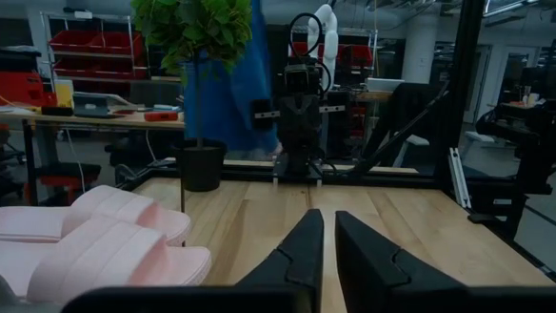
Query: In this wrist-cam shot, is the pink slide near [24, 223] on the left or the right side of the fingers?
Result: Left
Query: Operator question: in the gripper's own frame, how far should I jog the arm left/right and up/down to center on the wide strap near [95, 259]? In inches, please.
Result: 7 in to the left, 4 in down
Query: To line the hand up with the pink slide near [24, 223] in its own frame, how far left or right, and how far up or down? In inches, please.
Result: 13 in to the left, 5 in down
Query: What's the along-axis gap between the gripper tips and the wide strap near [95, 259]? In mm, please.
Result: 128 mm
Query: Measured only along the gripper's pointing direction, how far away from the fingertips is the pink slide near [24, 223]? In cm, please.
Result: 22 cm
